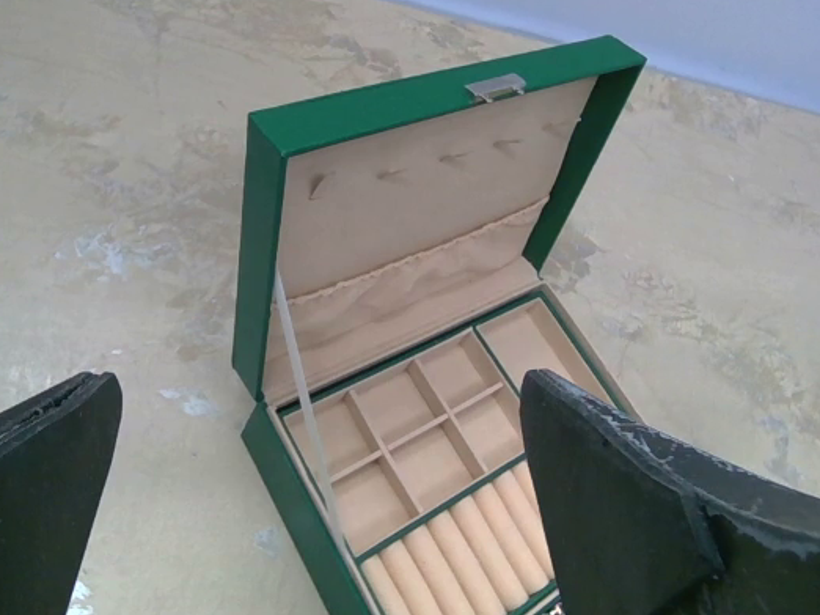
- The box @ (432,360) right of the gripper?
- Yes
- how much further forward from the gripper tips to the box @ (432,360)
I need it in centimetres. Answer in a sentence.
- Measured along the approach axis, the fingertips are short of the box @ (432,360) by 17.0 centimeters.
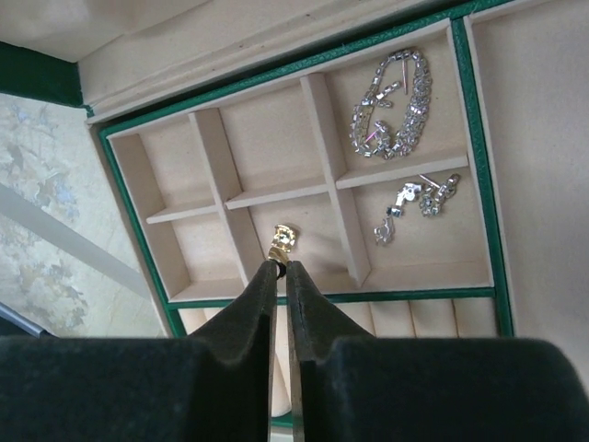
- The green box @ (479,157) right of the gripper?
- Yes
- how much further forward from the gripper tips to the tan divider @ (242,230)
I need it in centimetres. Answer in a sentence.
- Measured along the approach axis, the fingertips are short of the tan divider @ (242,230) by 2.5 centimeters.
